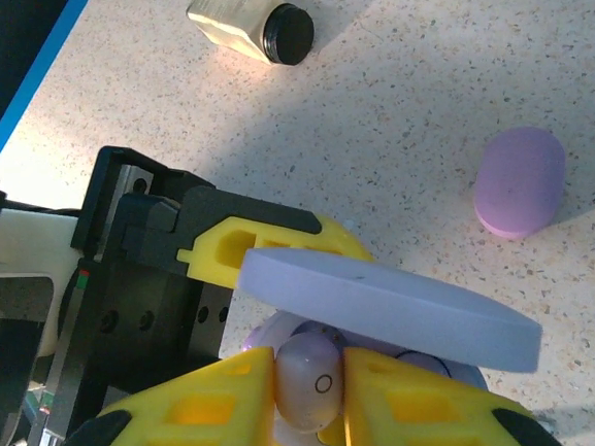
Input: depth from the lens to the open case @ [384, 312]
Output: Approximately 0.063 m.
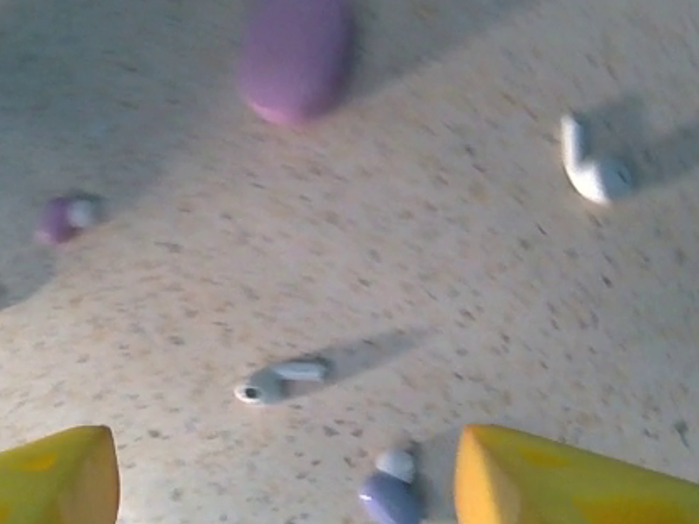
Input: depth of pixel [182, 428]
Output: Approximately 0.256 m.
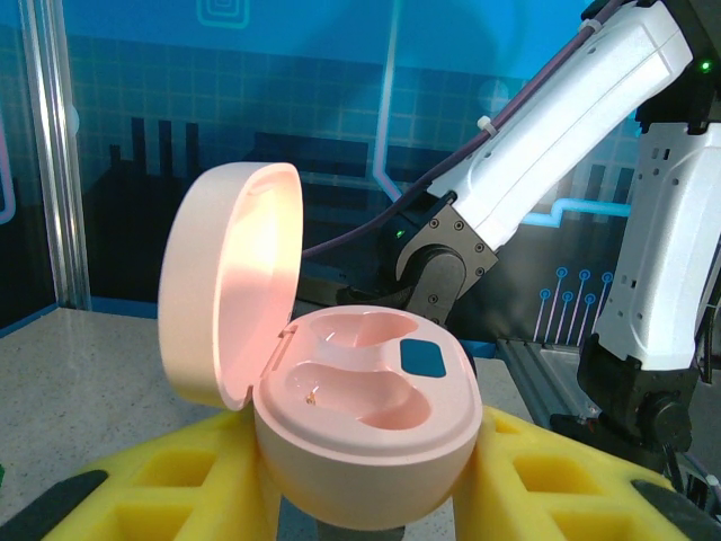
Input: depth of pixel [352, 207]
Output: Approximately 0.691 m.
